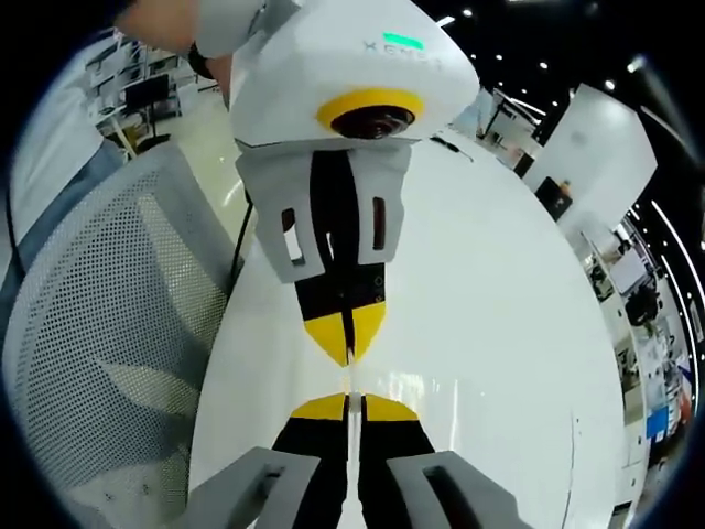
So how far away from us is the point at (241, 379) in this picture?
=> Approximately 18.0 cm.
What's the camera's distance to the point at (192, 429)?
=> Approximately 14.2 cm.
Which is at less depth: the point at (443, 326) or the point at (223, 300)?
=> The point at (223, 300).
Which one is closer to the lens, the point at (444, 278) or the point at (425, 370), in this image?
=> The point at (425, 370).
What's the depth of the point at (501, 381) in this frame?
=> Approximately 25.1 cm.
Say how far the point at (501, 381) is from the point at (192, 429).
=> Approximately 36.8 cm.
